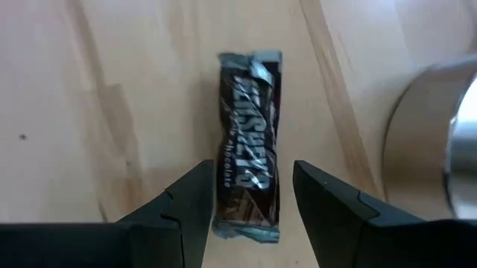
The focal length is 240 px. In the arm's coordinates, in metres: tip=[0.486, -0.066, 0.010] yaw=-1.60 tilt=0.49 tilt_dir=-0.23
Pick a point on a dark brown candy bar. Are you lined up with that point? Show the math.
Dark brown candy bar: pixel (250, 112)
Where the gripper would land: (260, 174)
Offset right in the picture ≈ -0.006 m
Offset up in the picture ≈ 0.027 m
Picture right, in the arm's axes = (cos(yaw), sin(yaw)) = (cos(-1.60), sin(-1.60)) = (-0.029, -1.000)
Picture up, in the arm's axes = (-sin(yaw), cos(yaw)) = (1.000, -0.029)
Move = offset right · picture right + offset up · picture up = -0.006 · (-0.029, -1.000) + 0.027 · (1.000, -0.029) = (0.027, 0.005) m
Goal = tip + move = (0.486, -0.066) + (0.027, 0.005) = (0.513, -0.061) m
Distance to move = √(0.027² + 0.005²) = 0.027 m
Lined up (within 0.02 m)? 0.027 ≥ 0.02, so no
